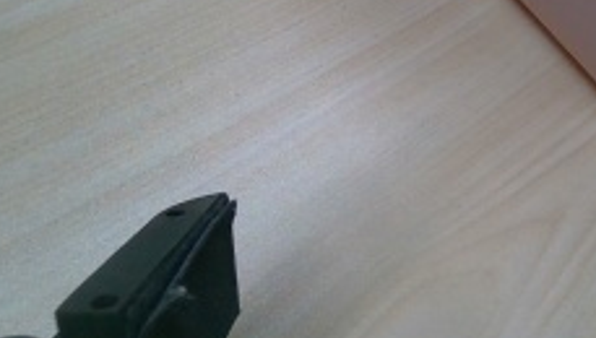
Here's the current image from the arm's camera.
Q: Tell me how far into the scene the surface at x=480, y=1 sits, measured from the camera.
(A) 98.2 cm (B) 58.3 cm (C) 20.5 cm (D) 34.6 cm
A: C
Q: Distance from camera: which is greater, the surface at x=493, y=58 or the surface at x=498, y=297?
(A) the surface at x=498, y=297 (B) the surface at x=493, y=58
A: B
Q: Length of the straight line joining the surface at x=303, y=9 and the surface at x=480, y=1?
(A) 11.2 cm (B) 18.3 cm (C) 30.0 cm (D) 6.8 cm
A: D
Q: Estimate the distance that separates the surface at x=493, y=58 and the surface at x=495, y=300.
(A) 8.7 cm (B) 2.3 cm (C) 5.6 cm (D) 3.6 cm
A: A
